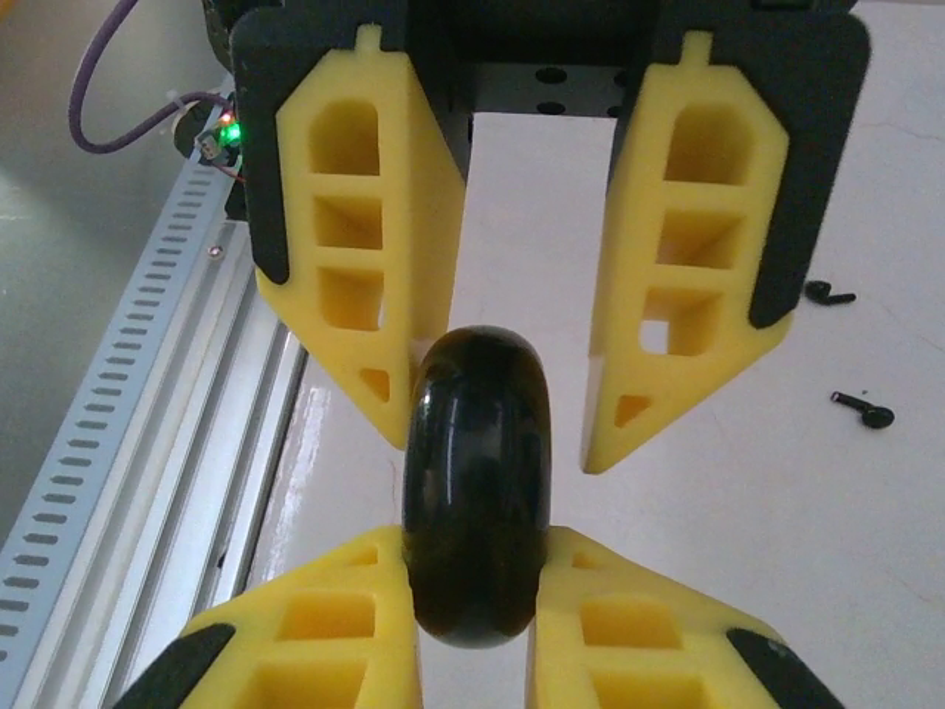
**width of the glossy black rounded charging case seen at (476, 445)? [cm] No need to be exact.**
around 2 centimeters

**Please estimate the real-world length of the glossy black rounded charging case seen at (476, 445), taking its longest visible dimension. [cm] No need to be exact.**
around 4 centimeters

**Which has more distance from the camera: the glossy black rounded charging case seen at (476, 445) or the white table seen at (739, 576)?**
the white table

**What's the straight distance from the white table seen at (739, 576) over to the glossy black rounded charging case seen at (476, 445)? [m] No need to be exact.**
around 0.29 meters

